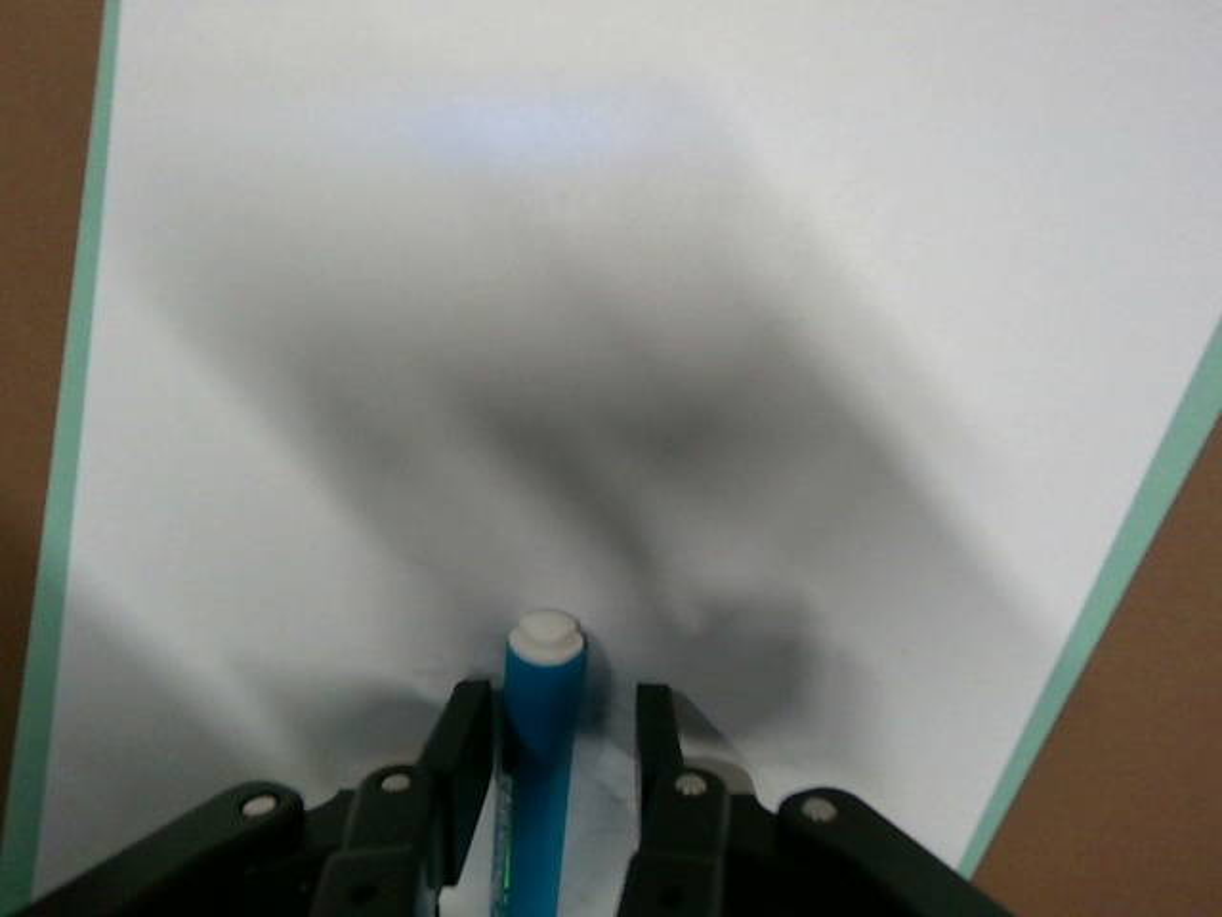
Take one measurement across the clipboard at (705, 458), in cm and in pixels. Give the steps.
Real size ≈ 22.7 cm
Opposite edges: (77, 458), (1180, 458)
Size in the image = 1180 − 77 = 1103 px
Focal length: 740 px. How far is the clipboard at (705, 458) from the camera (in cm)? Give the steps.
Distance = focal length × real size ÷ size in the image = 740 × 22.7 ÷ 1103 = 15.2 cm
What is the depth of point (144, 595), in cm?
16.2
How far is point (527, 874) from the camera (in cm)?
16.2
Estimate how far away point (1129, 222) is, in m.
0.135
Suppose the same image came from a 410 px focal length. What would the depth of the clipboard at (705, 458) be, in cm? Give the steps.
Distance = focal length × real size ÷ size in the image = 410 × 22.7 ÷ 1103 = 8.4 cm
